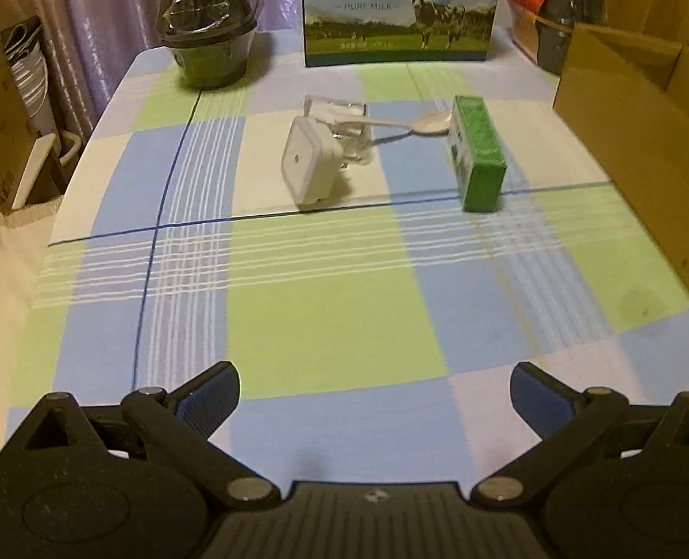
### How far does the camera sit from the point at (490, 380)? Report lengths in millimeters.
275mm

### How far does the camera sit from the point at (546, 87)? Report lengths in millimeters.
531mm

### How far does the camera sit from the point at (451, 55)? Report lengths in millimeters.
554mm

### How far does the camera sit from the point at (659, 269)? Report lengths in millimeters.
329mm

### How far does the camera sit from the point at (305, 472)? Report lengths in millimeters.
242mm

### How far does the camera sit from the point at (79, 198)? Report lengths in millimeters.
395mm

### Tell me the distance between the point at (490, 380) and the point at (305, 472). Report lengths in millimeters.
136mm

